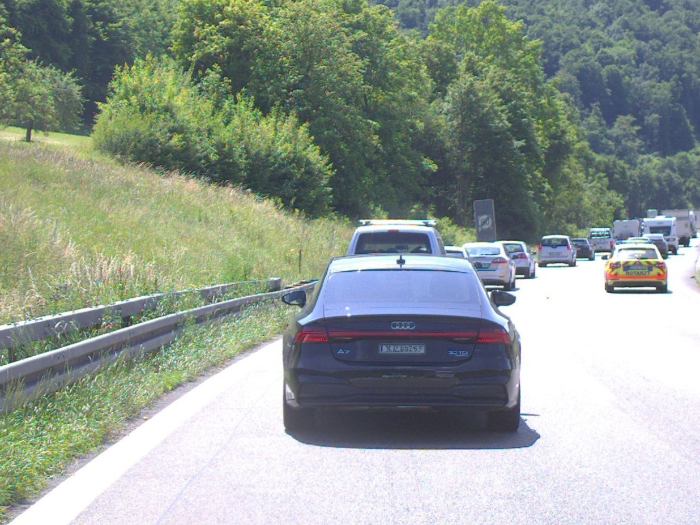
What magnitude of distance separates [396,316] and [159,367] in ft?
13.8

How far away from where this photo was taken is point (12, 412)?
35.5 ft

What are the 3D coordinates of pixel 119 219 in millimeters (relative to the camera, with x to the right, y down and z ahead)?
(-5889, -1090, 49555)

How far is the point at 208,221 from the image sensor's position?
185ft

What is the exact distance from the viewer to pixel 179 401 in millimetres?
18455

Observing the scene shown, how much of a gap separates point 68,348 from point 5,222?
17.5 m

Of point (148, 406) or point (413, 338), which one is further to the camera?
point (148, 406)

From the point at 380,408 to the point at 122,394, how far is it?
1993 mm

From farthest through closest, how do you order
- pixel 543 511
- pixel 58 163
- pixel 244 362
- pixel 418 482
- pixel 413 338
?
pixel 58 163 > pixel 244 362 > pixel 413 338 > pixel 418 482 > pixel 543 511

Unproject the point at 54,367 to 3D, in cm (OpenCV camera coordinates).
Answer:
(-215, 76, 1406)

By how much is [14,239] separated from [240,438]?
15.8 meters

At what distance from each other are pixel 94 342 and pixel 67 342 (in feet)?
1.13

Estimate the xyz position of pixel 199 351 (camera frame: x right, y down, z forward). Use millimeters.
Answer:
(-1628, 960, 20934)

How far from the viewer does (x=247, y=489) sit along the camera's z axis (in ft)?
39.5

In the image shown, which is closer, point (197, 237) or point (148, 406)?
point (148, 406)

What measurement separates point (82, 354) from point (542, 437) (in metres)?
3.66

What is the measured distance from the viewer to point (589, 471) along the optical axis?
1302 centimetres

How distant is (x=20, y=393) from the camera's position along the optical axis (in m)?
13.1

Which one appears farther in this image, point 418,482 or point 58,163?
point 58,163

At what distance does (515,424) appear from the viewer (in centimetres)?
1475

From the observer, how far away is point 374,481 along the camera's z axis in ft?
40.3

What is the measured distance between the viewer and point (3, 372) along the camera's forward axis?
1319 centimetres

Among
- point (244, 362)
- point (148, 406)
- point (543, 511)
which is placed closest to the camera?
point (543, 511)
